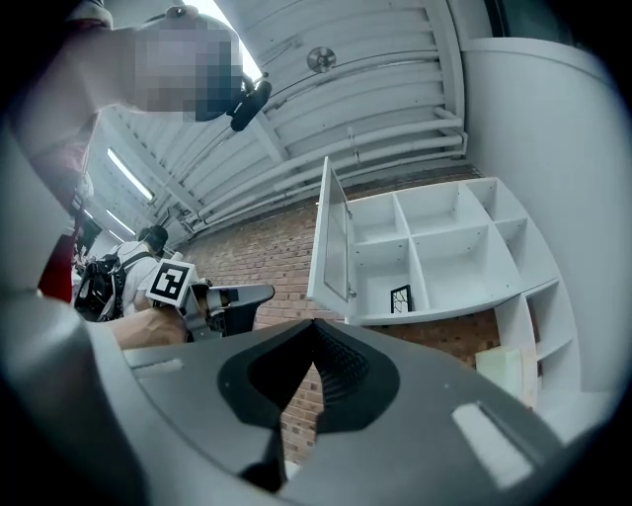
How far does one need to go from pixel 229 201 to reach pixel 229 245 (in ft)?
1.913

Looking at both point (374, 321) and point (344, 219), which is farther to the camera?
point (344, 219)

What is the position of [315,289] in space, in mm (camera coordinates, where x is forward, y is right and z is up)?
(309, -4, -83)

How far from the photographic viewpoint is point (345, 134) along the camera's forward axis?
130.0cm

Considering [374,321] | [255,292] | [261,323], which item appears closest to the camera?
[255,292]

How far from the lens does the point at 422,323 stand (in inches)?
23.89

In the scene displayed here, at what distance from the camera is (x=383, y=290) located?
721 mm

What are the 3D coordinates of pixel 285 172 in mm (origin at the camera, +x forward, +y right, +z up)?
(1470, -335, 828)

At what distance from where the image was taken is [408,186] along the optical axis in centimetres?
113.0

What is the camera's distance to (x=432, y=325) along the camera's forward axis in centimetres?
58.1

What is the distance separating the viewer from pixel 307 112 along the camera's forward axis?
1140 mm

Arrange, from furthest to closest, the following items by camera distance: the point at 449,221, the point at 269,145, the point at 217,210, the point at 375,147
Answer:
1. the point at 217,210
2. the point at 269,145
3. the point at 375,147
4. the point at 449,221

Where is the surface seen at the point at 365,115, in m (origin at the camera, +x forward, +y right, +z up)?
(1.108, 0.467, 1.299)

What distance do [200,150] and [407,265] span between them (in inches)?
98.78

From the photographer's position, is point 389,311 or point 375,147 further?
point 375,147

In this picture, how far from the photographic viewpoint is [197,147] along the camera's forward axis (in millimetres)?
1392

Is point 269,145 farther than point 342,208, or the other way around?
point 269,145

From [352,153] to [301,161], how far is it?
18.03 inches

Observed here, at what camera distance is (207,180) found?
183.7 cm

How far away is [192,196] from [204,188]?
41.3 cm

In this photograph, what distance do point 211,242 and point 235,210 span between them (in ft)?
2.519

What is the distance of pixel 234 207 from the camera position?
1739mm

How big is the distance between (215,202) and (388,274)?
2.096m
